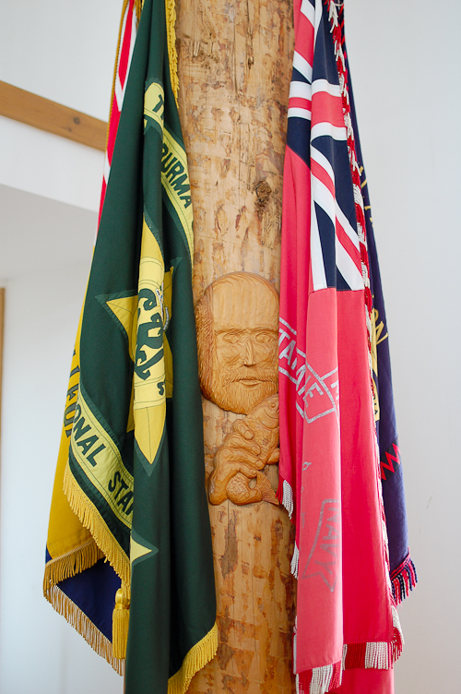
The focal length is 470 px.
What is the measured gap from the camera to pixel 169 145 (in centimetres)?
79

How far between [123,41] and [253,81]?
27cm

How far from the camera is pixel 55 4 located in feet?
5.65

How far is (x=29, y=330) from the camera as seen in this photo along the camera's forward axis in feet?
8.21

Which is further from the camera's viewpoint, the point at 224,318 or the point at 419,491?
the point at 419,491

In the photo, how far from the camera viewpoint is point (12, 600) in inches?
94.7

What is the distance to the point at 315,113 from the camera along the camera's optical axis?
0.79 metres

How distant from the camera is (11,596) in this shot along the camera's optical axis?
7.91ft

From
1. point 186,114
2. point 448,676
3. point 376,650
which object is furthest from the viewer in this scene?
point 448,676

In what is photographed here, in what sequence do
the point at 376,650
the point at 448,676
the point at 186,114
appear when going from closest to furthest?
the point at 376,650
the point at 186,114
the point at 448,676

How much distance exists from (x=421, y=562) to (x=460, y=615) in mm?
170

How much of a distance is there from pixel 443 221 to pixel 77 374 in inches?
51.1

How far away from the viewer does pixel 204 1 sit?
0.83 m

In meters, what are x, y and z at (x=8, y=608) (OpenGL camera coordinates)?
(-1.16, -1.36, -2.43)

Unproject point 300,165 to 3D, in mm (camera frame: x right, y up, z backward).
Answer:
(120, 312, -803)

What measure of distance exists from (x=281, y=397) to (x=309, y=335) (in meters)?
0.12

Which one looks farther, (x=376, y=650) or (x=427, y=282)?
(x=427, y=282)

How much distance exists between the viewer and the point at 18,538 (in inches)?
94.0

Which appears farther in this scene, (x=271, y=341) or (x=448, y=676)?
(x=448, y=676)

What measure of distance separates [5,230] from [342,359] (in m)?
1.59

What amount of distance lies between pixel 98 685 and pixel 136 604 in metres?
1.96

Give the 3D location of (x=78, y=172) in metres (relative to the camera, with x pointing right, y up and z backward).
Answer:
(-0.53, 0.61, -1.63)

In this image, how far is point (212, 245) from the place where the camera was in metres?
0.79
